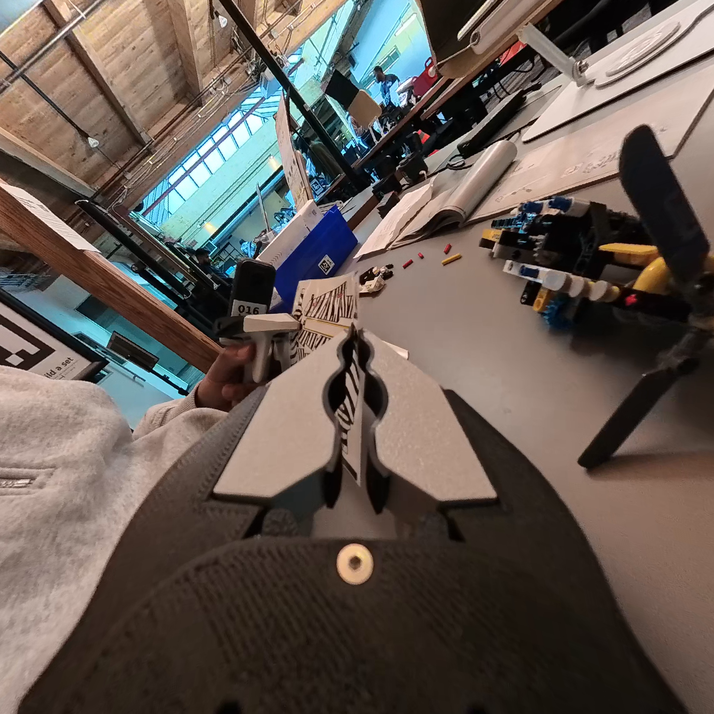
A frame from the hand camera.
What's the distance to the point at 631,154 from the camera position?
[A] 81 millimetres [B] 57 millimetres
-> [A] 81 millimetres
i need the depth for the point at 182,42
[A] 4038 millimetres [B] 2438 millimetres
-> [A] 4038 millimetres
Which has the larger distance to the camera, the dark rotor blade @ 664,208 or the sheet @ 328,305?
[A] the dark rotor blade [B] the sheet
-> [B] the sheet
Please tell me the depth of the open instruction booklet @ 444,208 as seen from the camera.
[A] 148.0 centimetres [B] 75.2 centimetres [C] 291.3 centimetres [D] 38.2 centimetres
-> [D] 38.2 centimetres
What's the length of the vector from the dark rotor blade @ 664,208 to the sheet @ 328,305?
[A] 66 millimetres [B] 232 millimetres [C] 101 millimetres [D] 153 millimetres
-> [D] 153 millimetres
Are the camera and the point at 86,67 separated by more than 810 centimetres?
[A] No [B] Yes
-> [A] No
